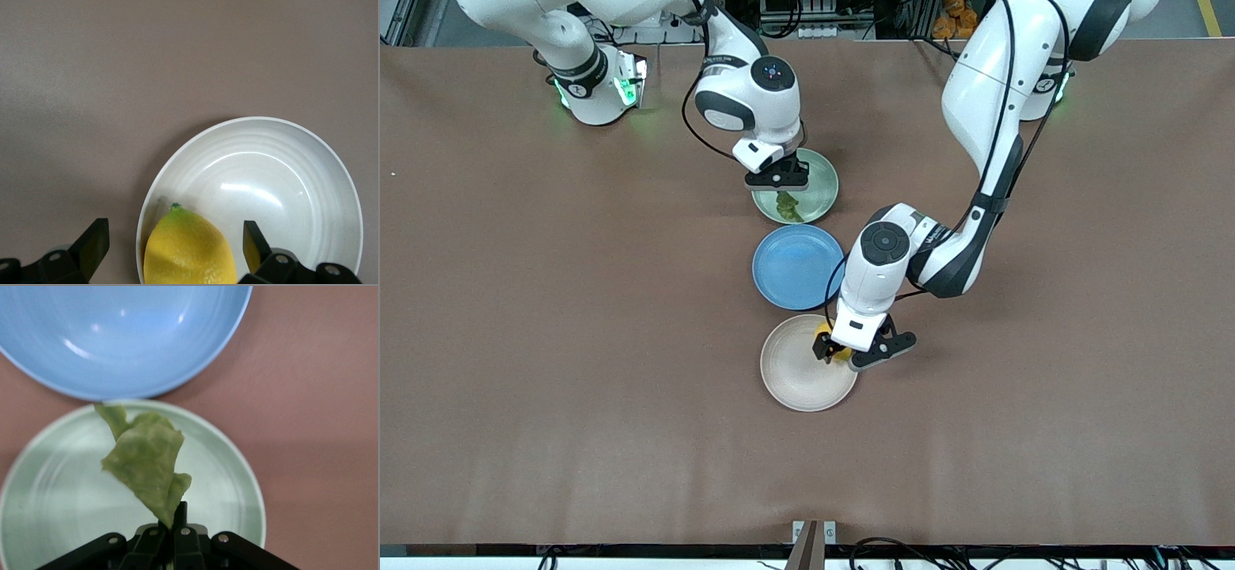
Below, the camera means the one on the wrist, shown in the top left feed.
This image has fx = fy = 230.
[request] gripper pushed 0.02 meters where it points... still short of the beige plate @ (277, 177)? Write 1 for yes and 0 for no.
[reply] 1
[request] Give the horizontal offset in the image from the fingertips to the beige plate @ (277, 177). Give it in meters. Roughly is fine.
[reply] 0.09 meters to the right
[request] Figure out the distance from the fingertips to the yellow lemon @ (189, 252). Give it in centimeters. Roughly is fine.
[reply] Approximately 3 centimeters
